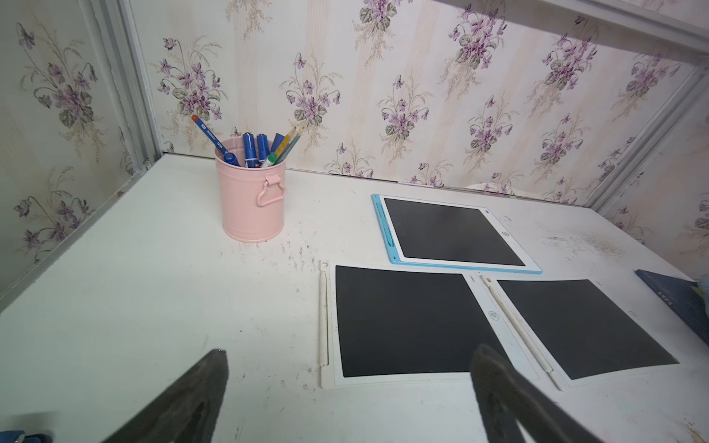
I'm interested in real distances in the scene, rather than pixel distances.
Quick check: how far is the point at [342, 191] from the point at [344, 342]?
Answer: From the point at [342, 191] to the point at [344, 342] it is 31.1 cm.
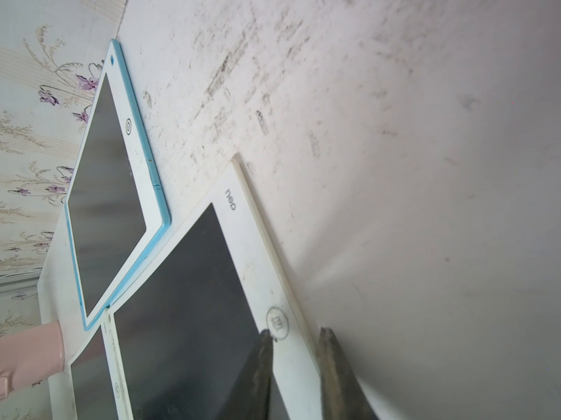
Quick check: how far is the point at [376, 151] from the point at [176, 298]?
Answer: From the point at [376, 151] to the point at [176, 298] it is 16.0 cm.
